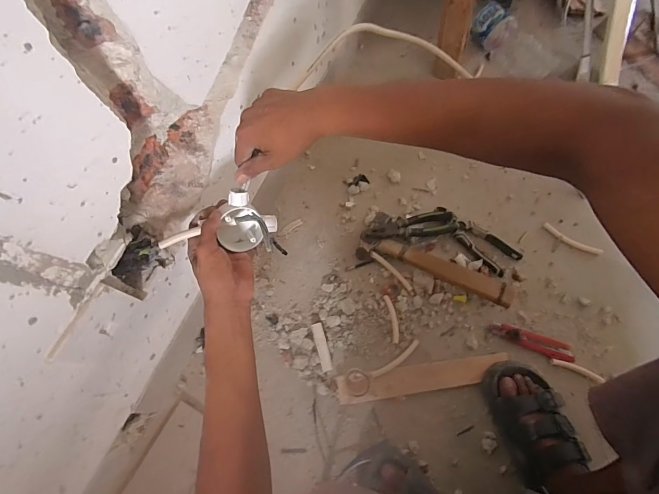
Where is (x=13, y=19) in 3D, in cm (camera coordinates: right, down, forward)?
(-20.2, -14.6, 22.3)

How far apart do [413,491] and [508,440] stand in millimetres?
181

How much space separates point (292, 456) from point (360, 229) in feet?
1.435

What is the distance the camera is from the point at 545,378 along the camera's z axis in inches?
24.45

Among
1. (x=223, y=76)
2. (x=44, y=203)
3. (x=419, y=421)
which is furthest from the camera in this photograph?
(x=419, y=421)

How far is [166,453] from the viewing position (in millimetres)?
579

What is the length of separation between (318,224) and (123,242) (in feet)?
1.384

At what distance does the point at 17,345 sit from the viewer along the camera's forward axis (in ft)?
1.004

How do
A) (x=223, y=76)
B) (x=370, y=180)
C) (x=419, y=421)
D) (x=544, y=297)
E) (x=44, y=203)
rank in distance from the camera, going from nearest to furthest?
(x=44, y=203), (x=223, y=76), (x=419, y=421), (x=544, y=297), (x=370, y=180)

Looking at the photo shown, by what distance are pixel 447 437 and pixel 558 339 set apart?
287 millimetres

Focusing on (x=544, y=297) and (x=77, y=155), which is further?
(x=544, y=297)

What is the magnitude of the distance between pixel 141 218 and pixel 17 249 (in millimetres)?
178

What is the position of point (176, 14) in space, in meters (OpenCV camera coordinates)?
(-0.149, -0.226, 0.339)

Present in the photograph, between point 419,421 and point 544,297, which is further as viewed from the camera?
point 544,297

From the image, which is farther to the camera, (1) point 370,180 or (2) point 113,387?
(1) point 370,180

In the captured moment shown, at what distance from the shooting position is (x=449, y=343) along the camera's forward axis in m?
0.649

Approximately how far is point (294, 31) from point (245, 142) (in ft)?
0.968

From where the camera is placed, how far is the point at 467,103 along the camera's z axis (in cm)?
30.0

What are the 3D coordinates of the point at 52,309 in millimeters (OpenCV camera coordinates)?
(-258, 59, 326)

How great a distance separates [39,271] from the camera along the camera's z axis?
0.301 m

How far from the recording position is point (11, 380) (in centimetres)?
31.2

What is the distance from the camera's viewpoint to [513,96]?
0.273m

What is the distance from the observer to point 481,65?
2.879ft
